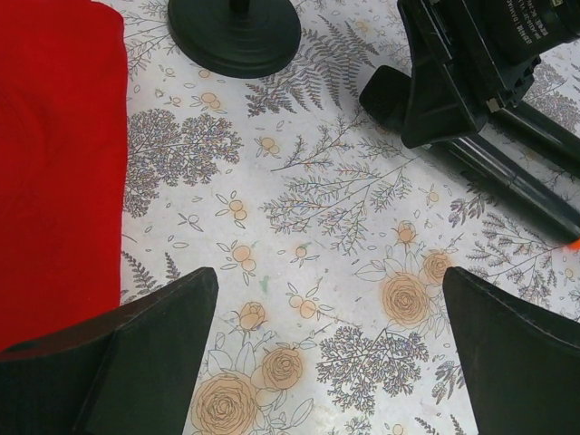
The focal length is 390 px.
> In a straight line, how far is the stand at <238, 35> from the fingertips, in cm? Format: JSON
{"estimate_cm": 25.9}
